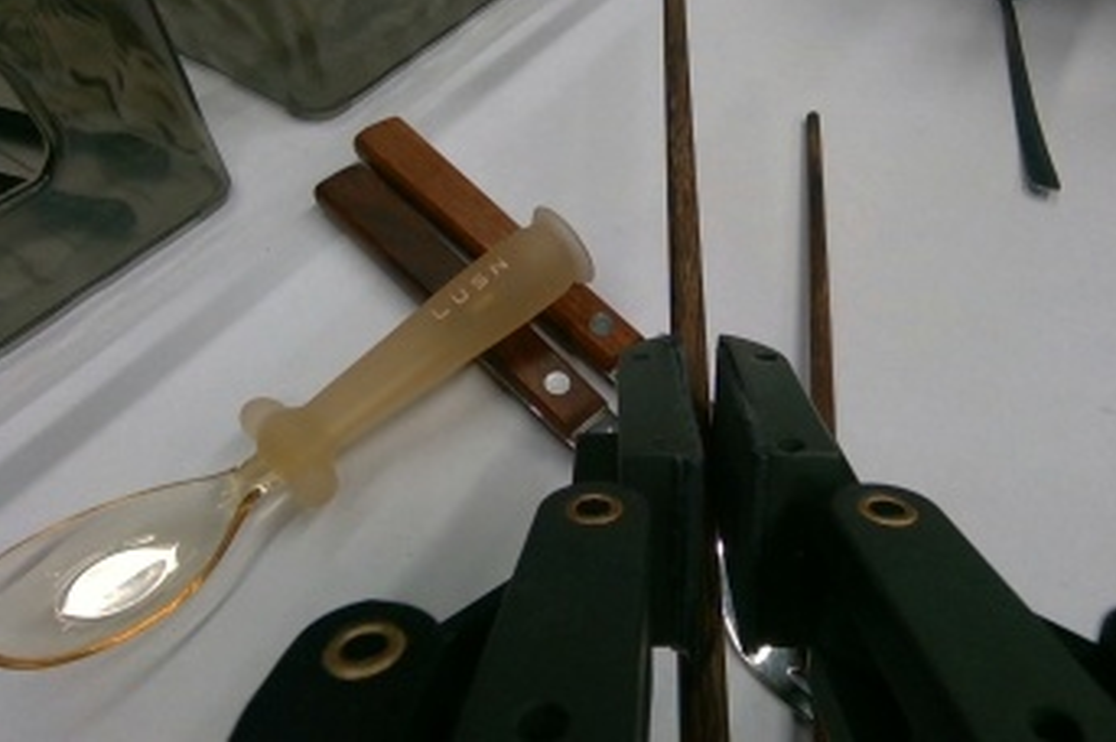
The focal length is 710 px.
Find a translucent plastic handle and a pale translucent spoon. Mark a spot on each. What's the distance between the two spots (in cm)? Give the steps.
Translucent plastic handle: pixel (535, 261), depth: about 15.5 cm
Pale translucent spoon: pixel (105, 571), depth: about 13.3 cm
Gap across the image: about 10.0 cm
Depth gap = 15.5 - 13.3 = 2.2 cm
Distance = sqrt(gap across the image^2 + depth gap^2) = sqrt(10.0^2 + 2.2^2) = 10.2 cm
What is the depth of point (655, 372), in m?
0.094
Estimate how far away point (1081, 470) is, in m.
0.173
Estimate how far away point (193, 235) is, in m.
0.181
